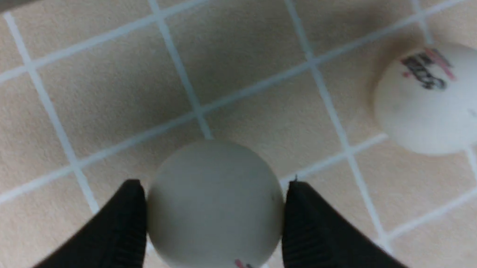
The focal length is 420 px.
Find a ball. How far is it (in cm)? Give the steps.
Pixel: (438, 97)
Opposite edges: (428, 46), (448, 153)
Size in pixels = sqrt((448 - 428)**2 + (153 - 46)**2) = 109 px
Real size ~ 3.6 cm
Depth = focal length * real size / size in pixels = 420 * 3.6 / 109 = 13.9 cm
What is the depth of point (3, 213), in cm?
14.6
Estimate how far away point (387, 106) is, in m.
0.147
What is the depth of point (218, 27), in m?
0.156
